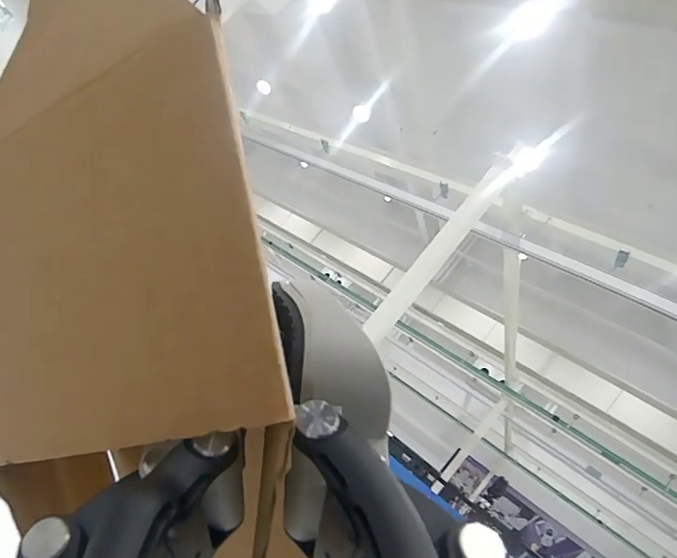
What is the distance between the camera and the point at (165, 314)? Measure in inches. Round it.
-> 3 inches
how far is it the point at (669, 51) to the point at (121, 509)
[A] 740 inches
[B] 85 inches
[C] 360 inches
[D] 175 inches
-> [D] 175 inches
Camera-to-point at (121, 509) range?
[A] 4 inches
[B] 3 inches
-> [B] 3 inches
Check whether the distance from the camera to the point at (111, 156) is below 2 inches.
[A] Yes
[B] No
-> [B] No
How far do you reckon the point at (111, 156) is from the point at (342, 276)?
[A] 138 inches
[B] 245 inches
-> [B] 245 inches
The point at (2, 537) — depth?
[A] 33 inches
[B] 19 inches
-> [B] 19 inches
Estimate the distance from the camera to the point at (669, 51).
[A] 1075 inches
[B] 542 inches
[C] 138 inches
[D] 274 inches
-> [C] 138 inches
